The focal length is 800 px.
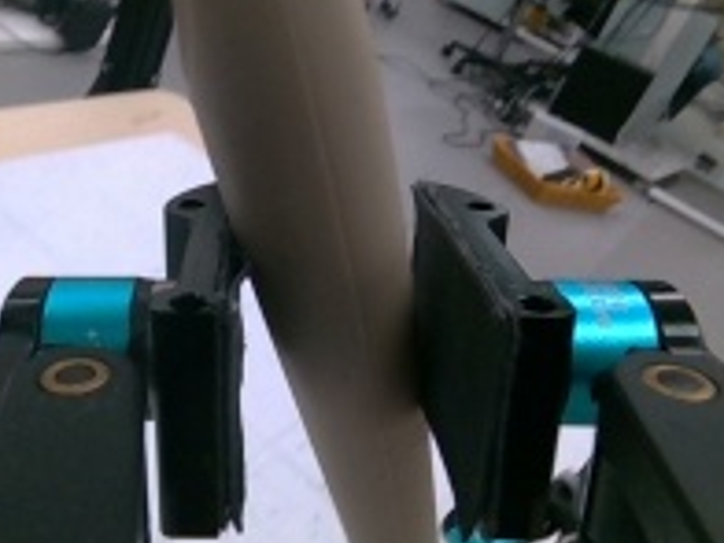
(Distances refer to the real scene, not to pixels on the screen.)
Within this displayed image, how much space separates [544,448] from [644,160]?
3.862 m

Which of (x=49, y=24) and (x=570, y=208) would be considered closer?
(x=49, y=24)

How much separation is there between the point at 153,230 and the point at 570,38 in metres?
3.952

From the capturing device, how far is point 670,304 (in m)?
0.089

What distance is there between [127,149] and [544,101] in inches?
129.89

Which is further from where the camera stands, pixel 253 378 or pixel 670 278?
pixel 670 278

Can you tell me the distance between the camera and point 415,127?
3.006 meters

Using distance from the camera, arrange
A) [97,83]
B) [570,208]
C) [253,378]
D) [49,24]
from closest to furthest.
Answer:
[253,378], [97,83], [49,24], [570,208]

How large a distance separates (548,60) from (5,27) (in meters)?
2.560

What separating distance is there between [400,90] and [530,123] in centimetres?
53.7

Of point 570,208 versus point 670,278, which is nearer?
point 670,278

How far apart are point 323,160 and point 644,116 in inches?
151.50

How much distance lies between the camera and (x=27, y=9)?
228.0 centimetres

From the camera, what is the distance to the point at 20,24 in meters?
2.196

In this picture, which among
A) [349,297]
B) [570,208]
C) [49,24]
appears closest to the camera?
[349,297]

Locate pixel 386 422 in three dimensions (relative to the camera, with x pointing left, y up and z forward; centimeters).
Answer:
(-0.2, -1.8, 10.1)

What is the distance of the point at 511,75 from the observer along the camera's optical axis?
376.1cm

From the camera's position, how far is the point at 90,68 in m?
2.217

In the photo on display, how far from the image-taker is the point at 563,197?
9.341 feet

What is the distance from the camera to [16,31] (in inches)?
85.00

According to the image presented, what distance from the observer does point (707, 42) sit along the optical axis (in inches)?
142.29

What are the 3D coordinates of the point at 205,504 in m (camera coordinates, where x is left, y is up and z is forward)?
(0.016, -0.024, 0.083)

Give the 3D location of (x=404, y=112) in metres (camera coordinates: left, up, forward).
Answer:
(-0.155, 0.617, 3.121)
